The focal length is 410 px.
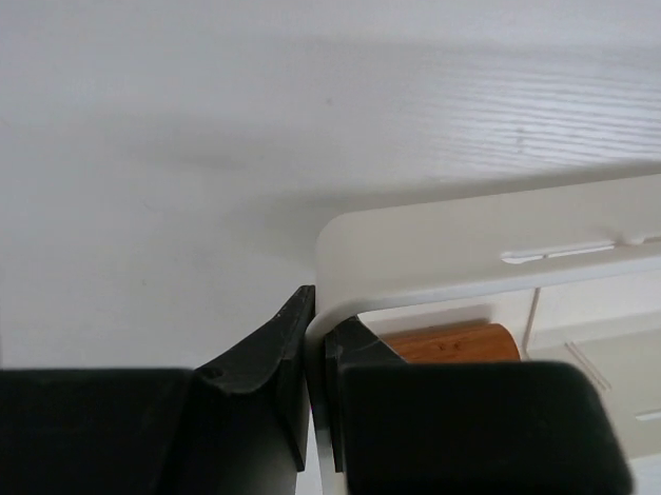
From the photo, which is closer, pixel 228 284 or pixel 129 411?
pixel 129 411

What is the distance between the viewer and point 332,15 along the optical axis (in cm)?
21.5

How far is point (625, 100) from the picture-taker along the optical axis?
8.10 inches

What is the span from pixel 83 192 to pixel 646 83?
12.52 inches

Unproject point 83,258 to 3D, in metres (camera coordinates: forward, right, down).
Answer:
(0.264, -0.158, 0.007)

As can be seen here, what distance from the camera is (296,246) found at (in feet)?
0.802

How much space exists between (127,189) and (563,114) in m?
0.249

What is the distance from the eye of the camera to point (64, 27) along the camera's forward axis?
23.3cm

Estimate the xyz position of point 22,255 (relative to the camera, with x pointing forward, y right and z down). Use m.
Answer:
(0.270, -0.202, 0.005)

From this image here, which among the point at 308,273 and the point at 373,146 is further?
the point at 308,273

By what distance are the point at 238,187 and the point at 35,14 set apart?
0.149 meters

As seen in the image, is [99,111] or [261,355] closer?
[261,355]

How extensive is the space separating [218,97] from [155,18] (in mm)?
54

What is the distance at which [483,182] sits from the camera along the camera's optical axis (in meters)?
0.222

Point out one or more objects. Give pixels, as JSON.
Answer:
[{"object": "rounded block", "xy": [448, 343]}]

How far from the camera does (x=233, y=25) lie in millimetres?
222

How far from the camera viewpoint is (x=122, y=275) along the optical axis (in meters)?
0.263

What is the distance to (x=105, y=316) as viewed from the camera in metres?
0.272
